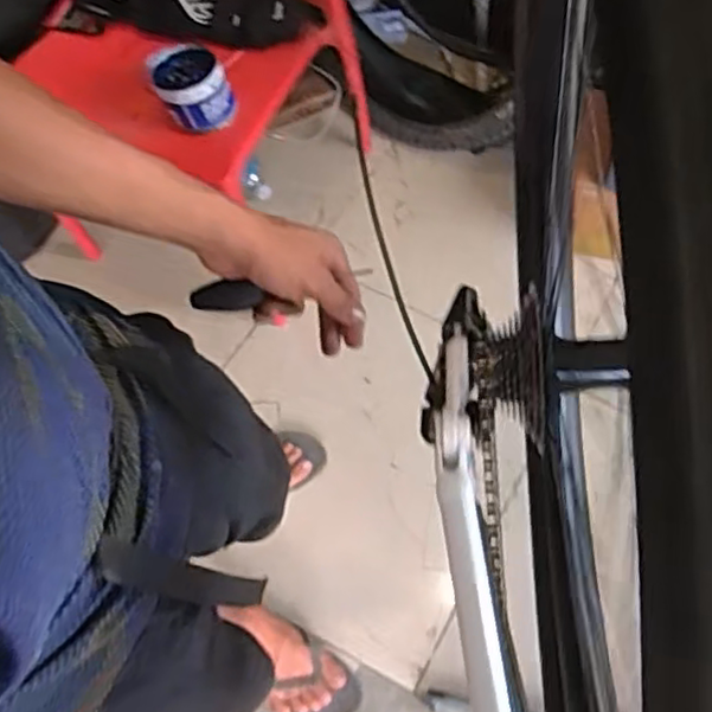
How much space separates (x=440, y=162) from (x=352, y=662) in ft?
3.29

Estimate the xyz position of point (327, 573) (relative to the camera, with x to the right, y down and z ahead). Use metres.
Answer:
(-0.032, 0.365, 1.366)

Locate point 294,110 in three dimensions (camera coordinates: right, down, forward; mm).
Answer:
(-128, -568, 1746)

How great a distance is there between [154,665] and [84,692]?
0.292ft

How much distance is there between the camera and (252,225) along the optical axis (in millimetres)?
555

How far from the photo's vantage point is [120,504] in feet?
1.70

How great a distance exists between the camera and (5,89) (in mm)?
453

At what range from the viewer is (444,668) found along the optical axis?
1.27m

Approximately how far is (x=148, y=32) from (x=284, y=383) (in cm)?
66.2

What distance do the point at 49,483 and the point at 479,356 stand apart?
0.792ft

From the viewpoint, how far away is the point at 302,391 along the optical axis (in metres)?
1.50

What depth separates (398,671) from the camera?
1.28m

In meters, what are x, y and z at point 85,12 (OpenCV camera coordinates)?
(-0.436, -0.581, 1.328)

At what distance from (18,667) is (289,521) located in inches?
39.90

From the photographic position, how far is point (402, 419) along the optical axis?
1445 mm

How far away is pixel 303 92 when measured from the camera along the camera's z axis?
172.2cm

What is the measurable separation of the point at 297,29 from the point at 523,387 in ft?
3.41

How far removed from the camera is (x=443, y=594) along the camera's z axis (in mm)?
1321
